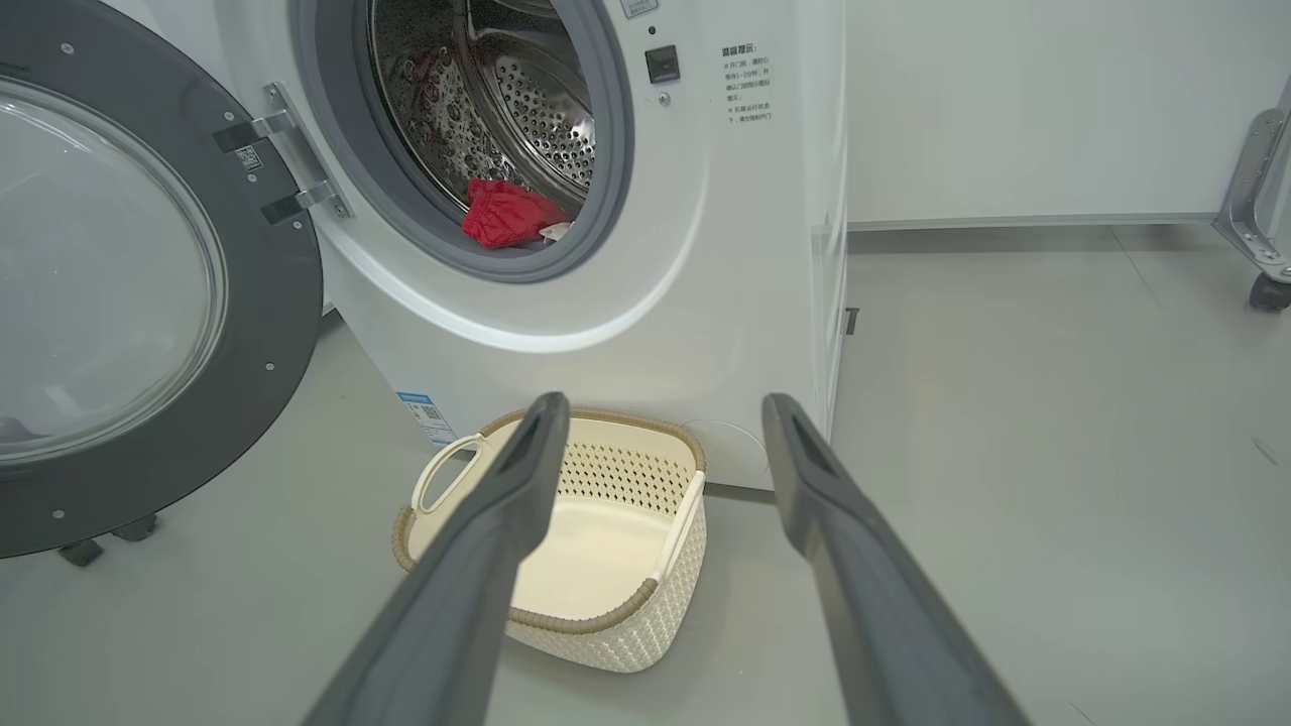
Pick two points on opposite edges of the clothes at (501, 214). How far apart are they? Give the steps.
Real size: about 8.9 cm
Opposite edges: (469, 210), (553, 223)
Size in the image = sqrt((553 - 469)^2 + (223 - 210)^2) = 85 px
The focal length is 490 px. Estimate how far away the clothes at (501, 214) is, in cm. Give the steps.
Distance from the camera = focal length * real size / size in the image = 490 * 8.9 / 85 = 51.3 cm
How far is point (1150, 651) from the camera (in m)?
0.363
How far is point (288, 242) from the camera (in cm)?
46.7
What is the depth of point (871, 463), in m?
0.577
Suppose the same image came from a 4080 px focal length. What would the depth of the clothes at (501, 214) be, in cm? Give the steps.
Distance from the camera = focal length * real size / size in the image = 4080 * 8.9 / 85 = 427.2 cm
